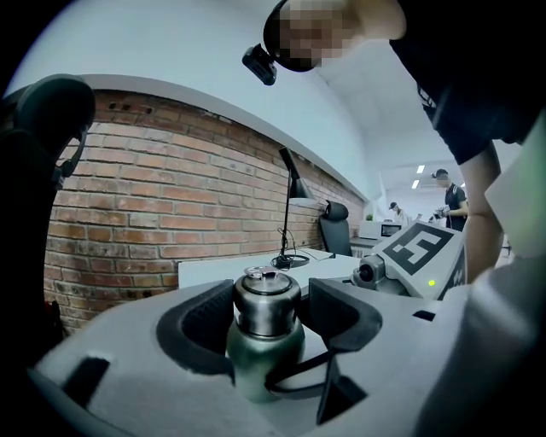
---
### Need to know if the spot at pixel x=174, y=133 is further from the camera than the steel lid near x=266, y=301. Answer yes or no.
yes

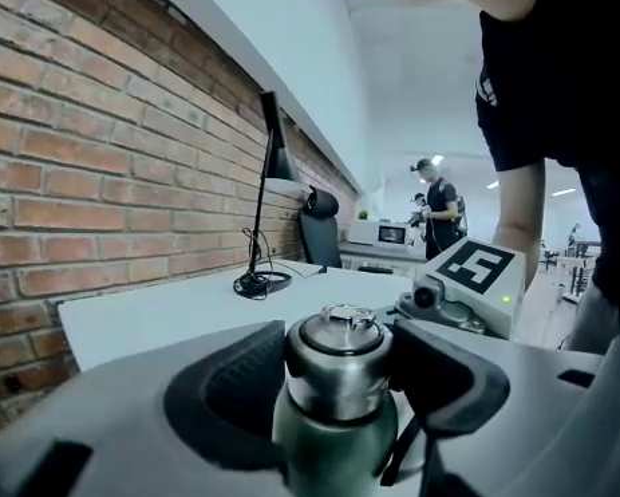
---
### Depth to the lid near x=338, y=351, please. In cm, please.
9.5 cm

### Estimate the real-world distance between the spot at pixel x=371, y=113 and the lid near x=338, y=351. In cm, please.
326.0 cm

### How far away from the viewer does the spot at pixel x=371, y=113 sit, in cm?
248.1 cm

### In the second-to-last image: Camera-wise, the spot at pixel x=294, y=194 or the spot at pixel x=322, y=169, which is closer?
the spot at pixel x=294, y=194

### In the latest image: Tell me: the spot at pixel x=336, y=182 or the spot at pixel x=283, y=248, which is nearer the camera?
the spot at pixel x=283, y=248

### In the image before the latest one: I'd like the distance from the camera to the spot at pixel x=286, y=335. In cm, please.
7.8 cm

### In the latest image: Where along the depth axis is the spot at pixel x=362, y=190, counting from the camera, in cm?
253.7 cm

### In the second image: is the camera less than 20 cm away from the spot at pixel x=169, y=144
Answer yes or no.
no

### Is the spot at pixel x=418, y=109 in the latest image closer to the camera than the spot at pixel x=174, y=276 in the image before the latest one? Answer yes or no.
no

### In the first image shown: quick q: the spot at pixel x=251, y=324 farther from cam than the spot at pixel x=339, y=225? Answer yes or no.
no

